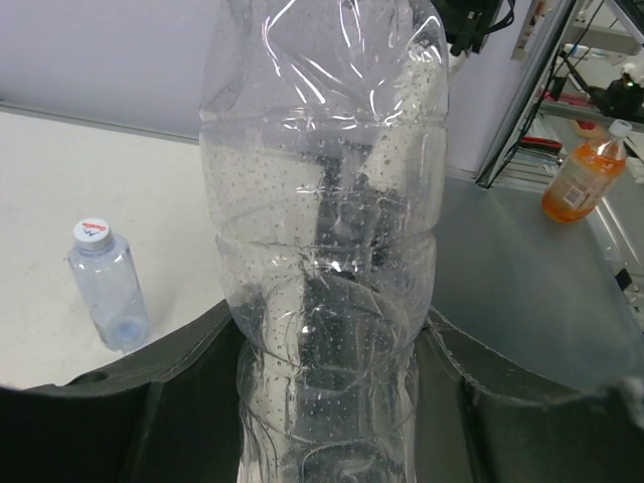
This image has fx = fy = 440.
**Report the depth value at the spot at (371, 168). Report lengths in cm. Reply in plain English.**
Estimated at 8.9 centimetres.

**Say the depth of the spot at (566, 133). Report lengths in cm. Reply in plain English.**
The camera is 112.6 centimetres from the spot at (566, 133).

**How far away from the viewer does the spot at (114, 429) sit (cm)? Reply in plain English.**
Somewhere near 5.3 centimetres.

